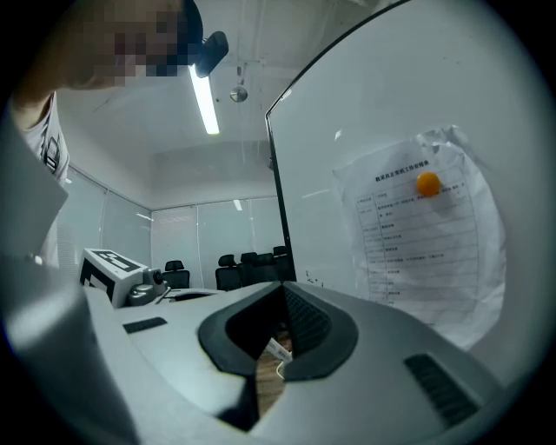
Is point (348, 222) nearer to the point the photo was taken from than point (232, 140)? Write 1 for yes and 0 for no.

1

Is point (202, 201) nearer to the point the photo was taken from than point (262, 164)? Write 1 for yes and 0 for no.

1

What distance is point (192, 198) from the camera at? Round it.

8 feet or so.

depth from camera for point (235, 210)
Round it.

It's 9 feet away.

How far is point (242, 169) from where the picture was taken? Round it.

It's about 9 feet away.

